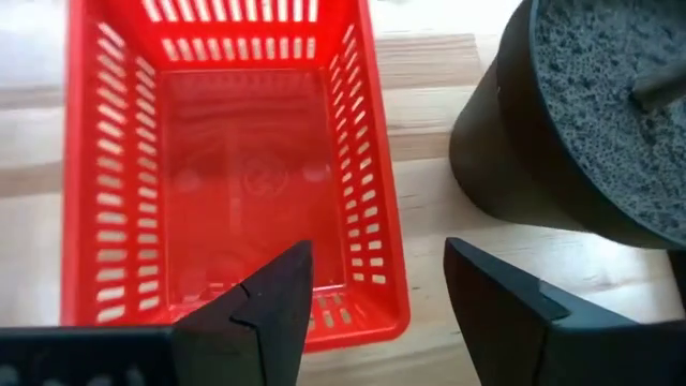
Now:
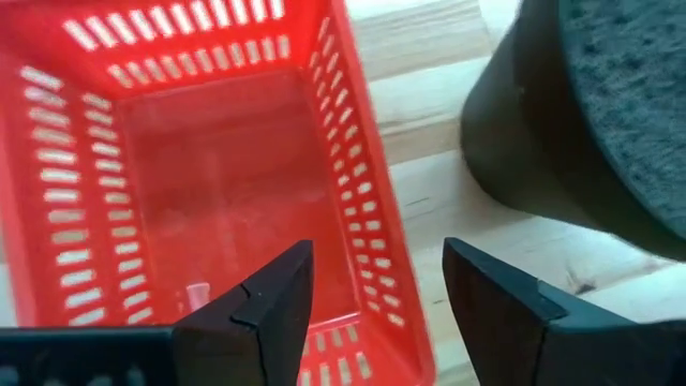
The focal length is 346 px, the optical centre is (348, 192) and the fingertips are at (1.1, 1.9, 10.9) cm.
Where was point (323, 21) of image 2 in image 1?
[348, 29]
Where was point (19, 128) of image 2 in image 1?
[90, 67]
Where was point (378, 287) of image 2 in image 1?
[368, 263]
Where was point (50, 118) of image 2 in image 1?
[113, 66]
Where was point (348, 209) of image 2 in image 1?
[349, 196]
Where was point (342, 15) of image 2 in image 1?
[367, 24]
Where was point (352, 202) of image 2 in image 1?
[353, 190]
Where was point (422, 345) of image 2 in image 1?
[403, 307]
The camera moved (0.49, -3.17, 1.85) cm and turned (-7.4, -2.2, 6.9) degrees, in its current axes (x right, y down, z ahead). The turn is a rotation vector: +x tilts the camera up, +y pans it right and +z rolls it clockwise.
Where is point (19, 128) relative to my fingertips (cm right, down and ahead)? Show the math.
Same point in image 1: (90, 67)
Lens distortion: small
Without the rotation = (90, 67) rotated by (7.4, 2.2, -6.9) degrees = (82, 51)
Shift in y = 51 − 128 = -77 px
Pixels from centre = 51 − 192 = -141 px
Depth = (focal length × move down − pixels from centre × move ahead) ÷ shift = (346 × (-3.17) − (-141) × 1.85) ÷ (-77) = (-1096.82 − (-260.85)) ÷ (-77) = -835.97 ÷ (-77) = 10.9 cm
Right of the camera ≈ -10.5 cm
Down from the camera ≈ -2.1 cm
Offset = (right, down, depth) − fingertips = (-10.5, -2.1, 10.9) − (1.1, 1.9, 10.9) = (-11.6, -4.0, 0.0) cm
If I closed now, would that point be between the fingertips? no
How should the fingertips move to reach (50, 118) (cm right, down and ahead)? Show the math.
Same point in image 1: (113, 66)
Lens distortion: small
Without the rotation = (113, 66) rotated by (7.4, 2.2, -6.9) degrees = (104, 47)
Shift in y = 47 − 118 = -71 px
Pixels from centre = 47 − 192 = -145 px
Depth = (focal length × move down − pixels from centre × move ahead) ÷ shift = (346 × (-3.17) − (-145) × 1.85) ÷ (-71) = (-1096.82 − (-268.25)) ÷ (-71) = -828.57 ÷ (-71) = 11.7 cm
Right of the camera = (x − centre x) × depth ÷ focal length = (50 − 348) × 11.7 ÷ 346 = -10.1 cm
Down from the camera = (y − centre y) × depth ÷ focal length = (118 − 192) × 11.7 ÷ 346 = -2.5 cm
Offset = (right, down, depth) − fingertips = (-10.1, -2.5, 11.7) − (1.1, 1.9, 10.9) = (-11.2, -4.4, 0.8) cm
If I closed now, would that point be between the fingertips? no
